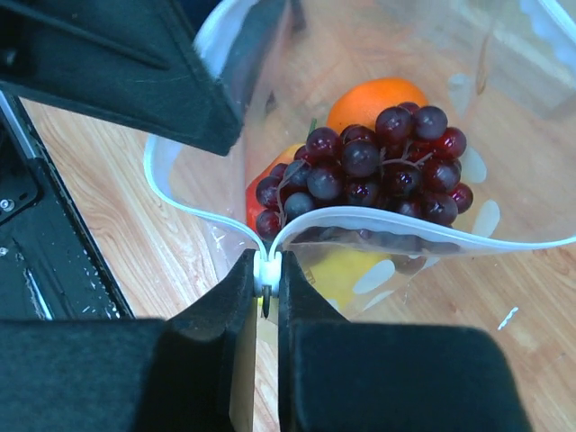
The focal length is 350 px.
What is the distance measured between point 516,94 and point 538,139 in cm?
5.0

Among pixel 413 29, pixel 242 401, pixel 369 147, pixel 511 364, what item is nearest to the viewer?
pixel 242 401

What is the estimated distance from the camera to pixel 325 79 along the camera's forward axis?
0.38 meters

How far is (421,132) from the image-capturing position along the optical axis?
195 mm

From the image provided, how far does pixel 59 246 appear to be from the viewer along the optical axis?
1.245 feet

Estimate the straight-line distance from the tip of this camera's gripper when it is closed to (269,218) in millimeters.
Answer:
66

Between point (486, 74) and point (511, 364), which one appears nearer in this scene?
point (511, 364)

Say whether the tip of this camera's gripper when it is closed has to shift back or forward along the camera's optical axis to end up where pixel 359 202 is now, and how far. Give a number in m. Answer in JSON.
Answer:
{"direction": "forward", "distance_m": 0.041}

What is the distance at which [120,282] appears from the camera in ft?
1.19

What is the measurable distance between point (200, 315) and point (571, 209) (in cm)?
37.8

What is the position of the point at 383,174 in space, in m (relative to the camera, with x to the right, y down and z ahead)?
(0.056, -0.022, 0.199)

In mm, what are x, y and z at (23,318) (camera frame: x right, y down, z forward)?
(-275, 110, 364)

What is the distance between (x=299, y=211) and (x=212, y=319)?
0.12m

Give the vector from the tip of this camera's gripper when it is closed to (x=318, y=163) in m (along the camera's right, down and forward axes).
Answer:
(0.025, -0.048, 0.047)

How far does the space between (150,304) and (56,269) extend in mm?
116

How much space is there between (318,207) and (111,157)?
30.0 cm

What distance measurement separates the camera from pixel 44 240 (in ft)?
1.25

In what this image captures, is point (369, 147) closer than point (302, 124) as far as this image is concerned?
Yes

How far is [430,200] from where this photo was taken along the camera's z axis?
19.2cm

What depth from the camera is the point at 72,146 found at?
1.329ft

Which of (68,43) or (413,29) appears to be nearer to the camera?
(68,43)

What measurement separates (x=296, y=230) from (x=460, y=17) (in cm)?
30.9

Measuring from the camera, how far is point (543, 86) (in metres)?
0.32

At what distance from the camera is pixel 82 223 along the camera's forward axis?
38.4cm

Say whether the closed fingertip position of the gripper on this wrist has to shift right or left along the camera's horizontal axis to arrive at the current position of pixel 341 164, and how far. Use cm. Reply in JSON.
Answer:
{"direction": "right", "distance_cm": 3.7}

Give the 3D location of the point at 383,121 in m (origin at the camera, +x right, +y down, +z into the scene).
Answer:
(0.055, -0.051, 0.194)

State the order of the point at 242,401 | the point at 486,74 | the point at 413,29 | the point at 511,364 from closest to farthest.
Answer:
1. the point at 242,401
2. the point at 511,364
3. the point at 486,74
4. the point at 413,29
